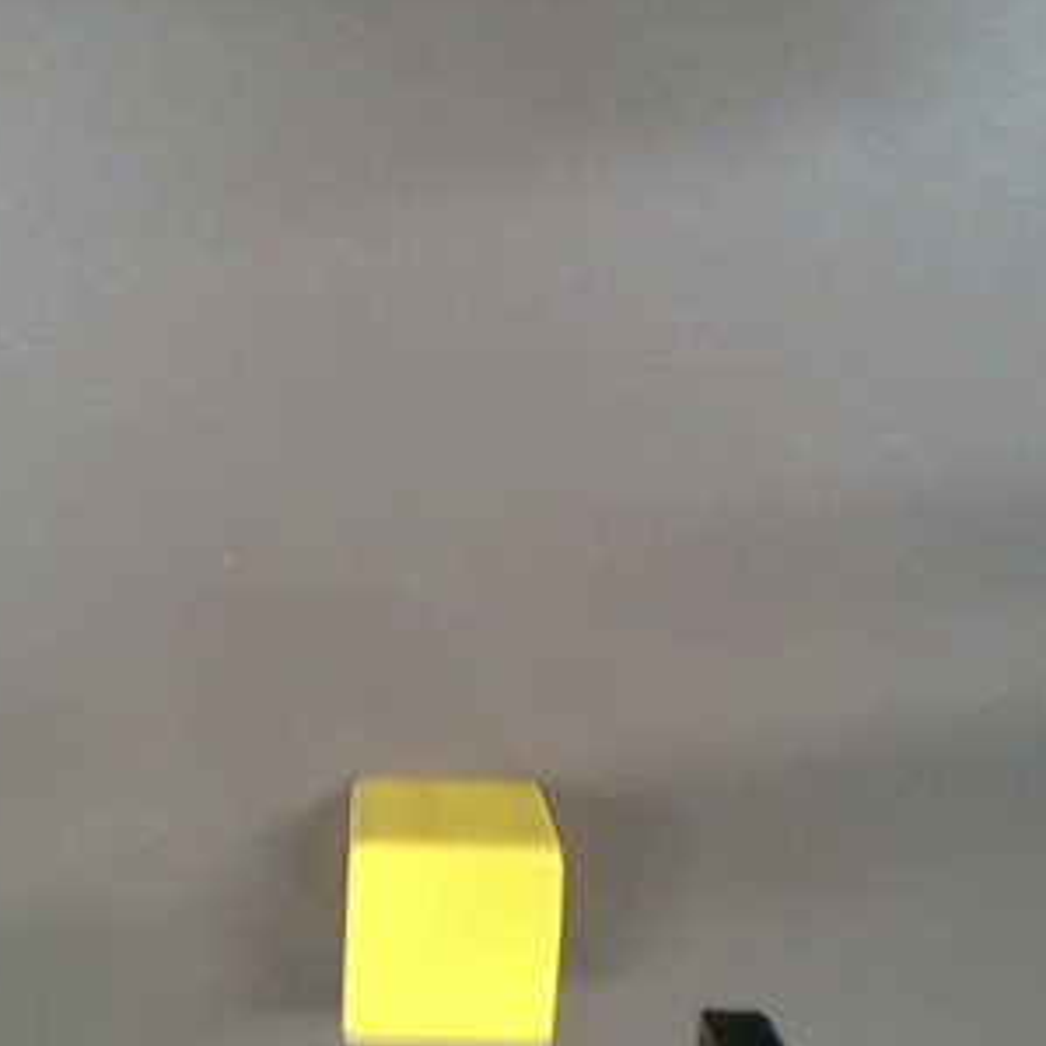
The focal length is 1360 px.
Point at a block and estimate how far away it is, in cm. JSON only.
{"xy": [453, 914], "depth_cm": 31.0}
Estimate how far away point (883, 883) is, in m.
0.360
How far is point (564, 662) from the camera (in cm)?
34.9
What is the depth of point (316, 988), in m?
0.362
